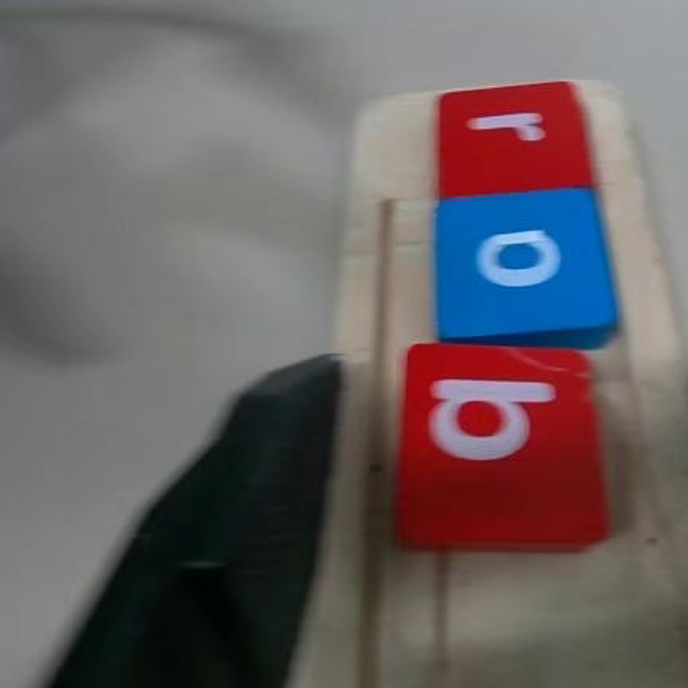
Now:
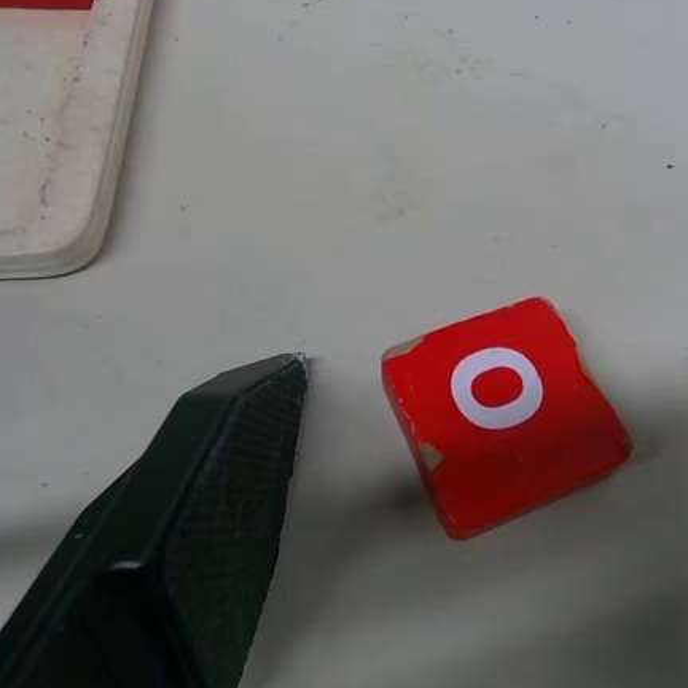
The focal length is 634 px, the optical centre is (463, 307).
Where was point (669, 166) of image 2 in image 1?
out of view
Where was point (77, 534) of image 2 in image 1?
on the gripper
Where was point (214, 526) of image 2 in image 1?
on the gripper
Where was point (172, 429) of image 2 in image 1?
on the gripper
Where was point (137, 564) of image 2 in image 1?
on the gripper
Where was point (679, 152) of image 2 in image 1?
out of view
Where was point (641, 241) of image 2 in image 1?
out of view
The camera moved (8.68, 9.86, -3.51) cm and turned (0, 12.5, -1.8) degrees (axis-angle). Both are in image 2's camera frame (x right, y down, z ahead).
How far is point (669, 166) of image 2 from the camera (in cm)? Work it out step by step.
Same point in image 1: out of view, so can't triangulate
Estimated depth ≈ 13.2 cm
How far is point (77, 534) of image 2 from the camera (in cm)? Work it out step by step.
Same point in image 1: it moves with the camera, so can't triangulate
Estimated depth ≈ 5.9 cm
